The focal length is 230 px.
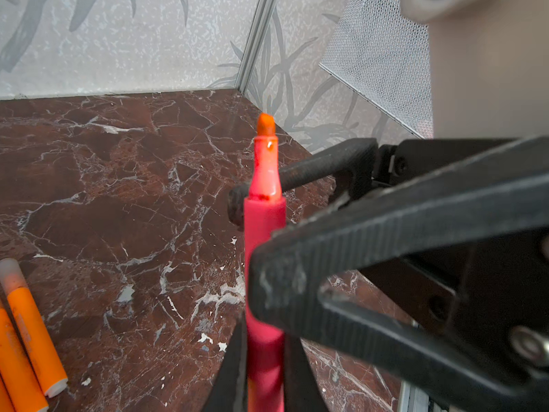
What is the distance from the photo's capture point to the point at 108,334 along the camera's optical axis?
23.0cm

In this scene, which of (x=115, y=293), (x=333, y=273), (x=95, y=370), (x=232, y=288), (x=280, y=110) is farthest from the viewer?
(x=280, y=110)

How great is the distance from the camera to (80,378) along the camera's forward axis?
20.2 centimetres

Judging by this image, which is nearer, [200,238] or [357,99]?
[200,238]

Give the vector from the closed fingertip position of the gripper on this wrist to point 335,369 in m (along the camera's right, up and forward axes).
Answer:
(0.084, -0.152, 0.216)

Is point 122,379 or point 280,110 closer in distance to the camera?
point 122,379

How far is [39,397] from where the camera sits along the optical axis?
0.179 meters

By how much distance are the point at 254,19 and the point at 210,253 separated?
2.216 feet

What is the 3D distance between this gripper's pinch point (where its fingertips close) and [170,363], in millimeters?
205

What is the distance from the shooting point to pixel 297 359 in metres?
0.064

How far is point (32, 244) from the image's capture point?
0.249 metres

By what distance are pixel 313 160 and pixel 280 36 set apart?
2.393 ft

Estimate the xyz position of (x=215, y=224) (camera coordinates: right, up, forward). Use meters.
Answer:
(-0.096, -0.028, 0.375)

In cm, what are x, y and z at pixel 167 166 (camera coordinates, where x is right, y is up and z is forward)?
(-19.3, 6.6, 40.8)

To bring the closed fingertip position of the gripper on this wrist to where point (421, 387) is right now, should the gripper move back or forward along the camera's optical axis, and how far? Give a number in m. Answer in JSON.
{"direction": "back", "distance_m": 0.038}

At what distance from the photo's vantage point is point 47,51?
1.258ft

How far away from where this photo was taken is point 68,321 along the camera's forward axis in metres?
0.222

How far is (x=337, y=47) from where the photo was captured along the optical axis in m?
0.569

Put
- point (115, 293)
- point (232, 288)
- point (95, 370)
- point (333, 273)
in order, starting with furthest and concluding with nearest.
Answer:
point (232, 288), point (115, 293), point (95, 370), point (333, 273)

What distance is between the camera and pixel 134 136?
0.419 meters

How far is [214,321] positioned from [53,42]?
1.667 ft

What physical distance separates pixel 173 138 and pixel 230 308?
0.334 metres

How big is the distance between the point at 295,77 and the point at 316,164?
692mm

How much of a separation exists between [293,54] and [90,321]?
2.423 ft

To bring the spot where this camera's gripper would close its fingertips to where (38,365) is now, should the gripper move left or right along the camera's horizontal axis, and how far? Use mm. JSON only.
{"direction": "left", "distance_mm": 194}

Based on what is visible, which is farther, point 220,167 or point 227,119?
point 227,119

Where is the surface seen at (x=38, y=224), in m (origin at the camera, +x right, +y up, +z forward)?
(-0.279, -0.020, 0.263)
